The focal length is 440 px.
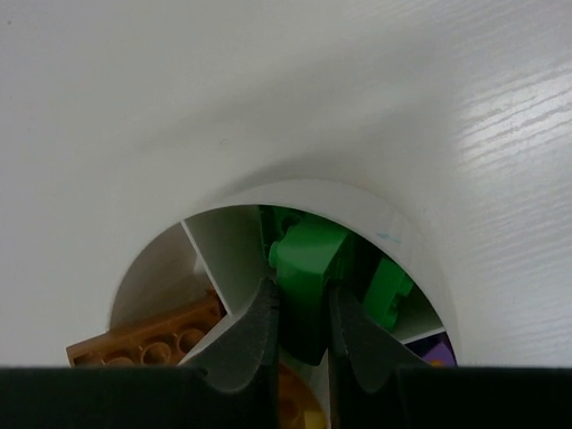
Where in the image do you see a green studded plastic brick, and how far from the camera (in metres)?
[309,261], 0.132 metres

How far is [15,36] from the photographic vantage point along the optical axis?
0.28 m

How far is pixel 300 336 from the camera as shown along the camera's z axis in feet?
0.45

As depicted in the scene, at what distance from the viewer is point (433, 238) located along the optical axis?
232mm

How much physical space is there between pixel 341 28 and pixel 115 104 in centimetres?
14.3

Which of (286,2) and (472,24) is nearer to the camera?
(472,24)

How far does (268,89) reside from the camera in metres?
0.24

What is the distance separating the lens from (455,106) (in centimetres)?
21.5

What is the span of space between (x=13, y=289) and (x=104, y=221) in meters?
0.10

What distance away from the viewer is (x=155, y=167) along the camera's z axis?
0.899 feet

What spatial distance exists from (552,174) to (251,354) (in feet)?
0.63

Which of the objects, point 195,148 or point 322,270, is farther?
point 195,148

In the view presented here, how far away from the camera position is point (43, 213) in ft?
1.01

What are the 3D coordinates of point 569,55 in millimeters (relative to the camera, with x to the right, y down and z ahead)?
(131, -74, 196)

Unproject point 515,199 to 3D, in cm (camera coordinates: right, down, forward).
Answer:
(11.6, -0.7, 21.6)

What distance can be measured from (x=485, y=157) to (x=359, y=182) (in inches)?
2.56

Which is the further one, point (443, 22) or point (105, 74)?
point (105, 74)

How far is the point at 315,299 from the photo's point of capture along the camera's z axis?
5.08 inches

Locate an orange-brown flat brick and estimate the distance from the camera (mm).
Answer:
(151, 335), 187 mm
